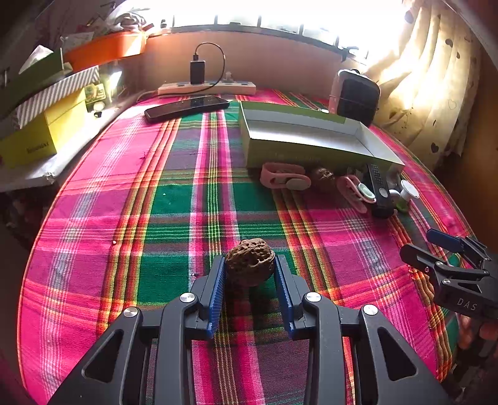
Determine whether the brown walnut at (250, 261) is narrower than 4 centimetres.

yes

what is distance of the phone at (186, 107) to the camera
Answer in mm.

301 millimetres

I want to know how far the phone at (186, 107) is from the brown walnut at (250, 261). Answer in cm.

31.6 centimetres

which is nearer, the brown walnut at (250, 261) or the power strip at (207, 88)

the brown walnut

